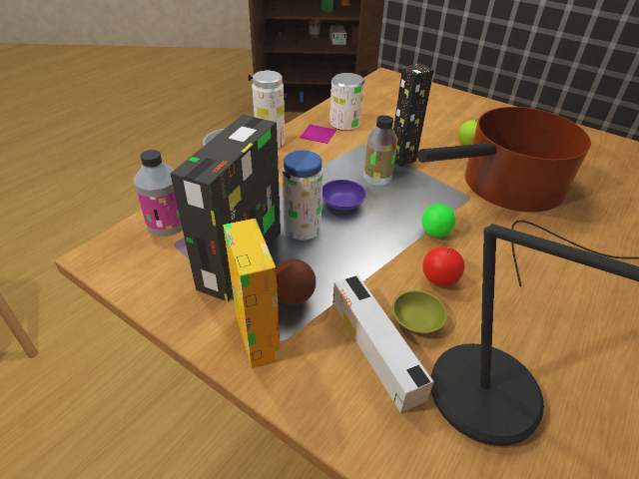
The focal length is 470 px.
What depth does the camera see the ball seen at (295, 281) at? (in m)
0.639
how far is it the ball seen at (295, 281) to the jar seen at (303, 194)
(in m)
0.151
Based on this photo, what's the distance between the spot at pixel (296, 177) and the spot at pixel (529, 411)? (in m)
0.440
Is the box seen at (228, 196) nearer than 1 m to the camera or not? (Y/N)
Y.
